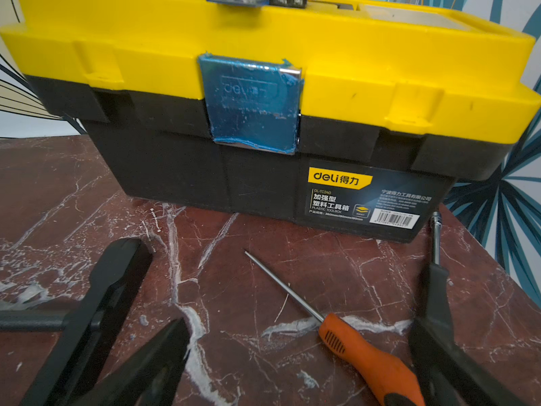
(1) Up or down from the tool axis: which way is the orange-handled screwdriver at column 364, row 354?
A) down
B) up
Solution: A
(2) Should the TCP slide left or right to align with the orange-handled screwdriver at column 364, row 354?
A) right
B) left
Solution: A
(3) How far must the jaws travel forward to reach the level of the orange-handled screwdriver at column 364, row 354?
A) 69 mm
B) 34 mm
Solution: B
